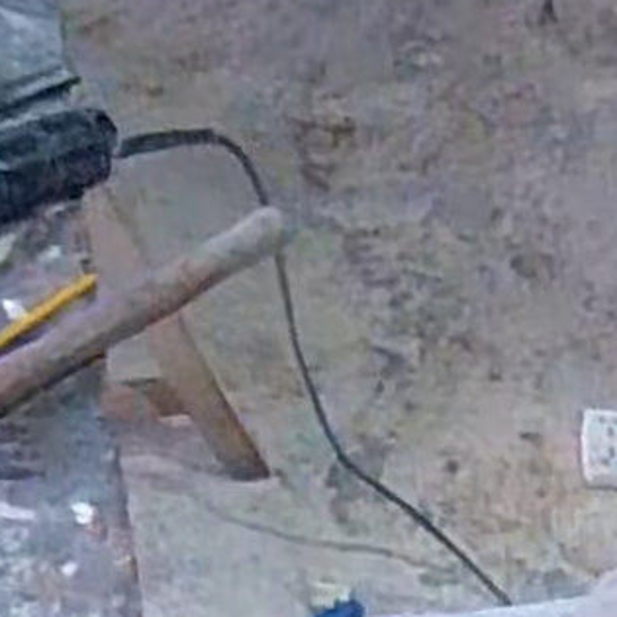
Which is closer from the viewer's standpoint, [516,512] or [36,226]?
[36,226]

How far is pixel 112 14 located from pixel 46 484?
1.60 meters

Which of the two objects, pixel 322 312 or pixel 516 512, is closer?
pixel 516 512

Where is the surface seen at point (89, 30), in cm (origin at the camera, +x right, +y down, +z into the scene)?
(-37.6, -47.3, 227.9)

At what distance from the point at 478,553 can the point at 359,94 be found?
864 mm

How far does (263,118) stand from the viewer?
2.10 metres

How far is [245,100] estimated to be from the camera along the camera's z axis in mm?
2141

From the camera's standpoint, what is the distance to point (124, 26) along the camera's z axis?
2.28 meters

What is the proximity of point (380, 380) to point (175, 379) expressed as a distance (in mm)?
305

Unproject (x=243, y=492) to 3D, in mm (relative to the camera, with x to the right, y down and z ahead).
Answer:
(-80, 229, 1633)

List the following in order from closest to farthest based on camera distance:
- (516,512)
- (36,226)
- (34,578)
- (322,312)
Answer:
(34,578) < (36,226) < (516,512) < (322,312)

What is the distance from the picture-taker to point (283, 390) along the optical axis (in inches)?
68.96

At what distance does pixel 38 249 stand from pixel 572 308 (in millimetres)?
1055

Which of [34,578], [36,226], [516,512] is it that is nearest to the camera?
[34,578]

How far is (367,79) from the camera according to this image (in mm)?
2181

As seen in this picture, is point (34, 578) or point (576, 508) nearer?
point (34, 578)

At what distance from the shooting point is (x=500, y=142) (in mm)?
2077

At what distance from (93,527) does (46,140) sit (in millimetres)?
321

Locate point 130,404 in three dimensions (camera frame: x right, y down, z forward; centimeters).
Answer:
(-21.0, 11.3, 154.2)

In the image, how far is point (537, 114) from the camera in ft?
6.97

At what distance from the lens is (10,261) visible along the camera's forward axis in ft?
3.17

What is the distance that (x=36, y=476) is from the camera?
33.02 inches

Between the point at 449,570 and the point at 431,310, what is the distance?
0.41 m
